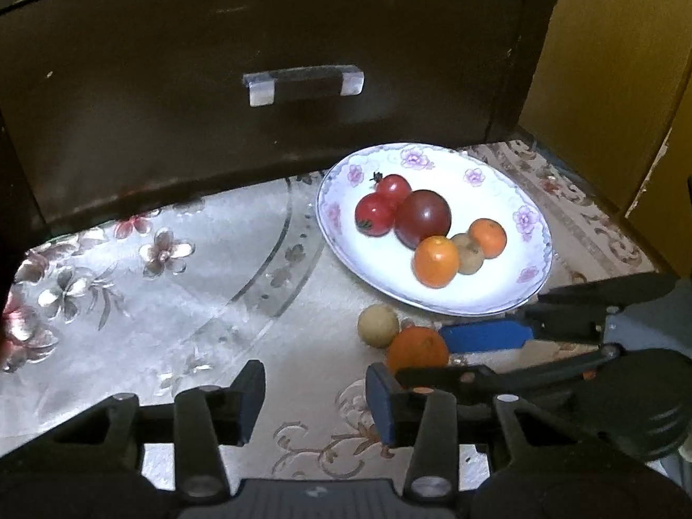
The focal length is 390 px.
Q: would the pale round fruit be more than 0.01 metres across
A: Yep.
Q: The white floral plate — depth (m)? Digits only.
A: 0.282
Q: Estimate how far from the lens the pale round fruit is. Use m. Digits only.
A: 0.224
